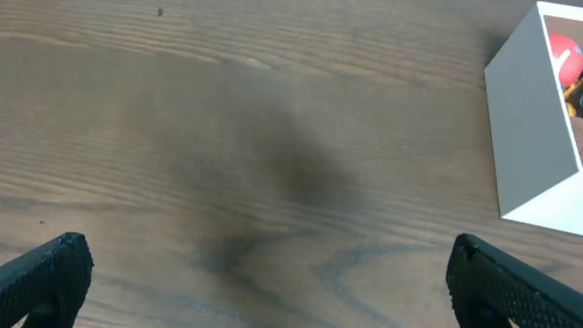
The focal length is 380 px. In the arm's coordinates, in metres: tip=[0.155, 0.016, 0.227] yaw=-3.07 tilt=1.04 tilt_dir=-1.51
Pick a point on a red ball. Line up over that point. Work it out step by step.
Red ball: at (568, 61)
Going straight down, the gripper lands: below the image
Error right in the image ≈ 0.290 m
Error up in the image ≈ 0.219 m
Image right, in the arm's axes = (cos(yaw), sin(yaw)) = (cos(-3.07), sin(-3.07)) = (-0.997, -0.072)
Image up, in the arm's axes = (-sin(yaw), cos(yaw)) = (0.072, -0.997)
Move = error right × image right + error up × image up = 0.290 × (-0.997, -0.072) + 0.219 × (0.072, -0.997) = (-0.273, -0.239) m
Goal = tip + move = (0.155, 0.016) + (-0.273, -0.239) = (-0.118, -0.223) m
Distance to move = √((-0.273)² + (-0.239)²) = 0.363 m
Lined up before the move (within 0.02 m)? 0.363 ≥ 0.02, so no
